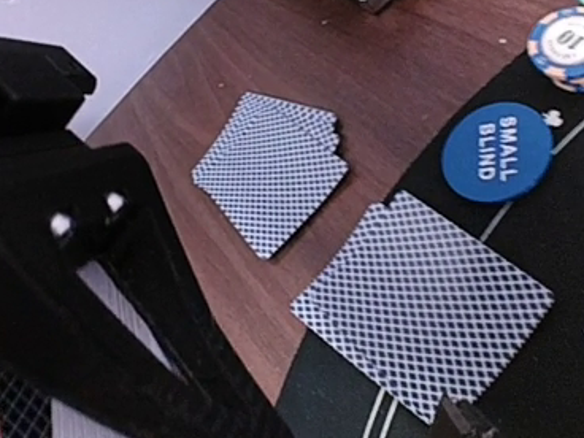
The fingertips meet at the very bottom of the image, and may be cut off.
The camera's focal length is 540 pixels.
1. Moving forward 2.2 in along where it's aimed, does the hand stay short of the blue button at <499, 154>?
Yes
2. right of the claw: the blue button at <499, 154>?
Yes
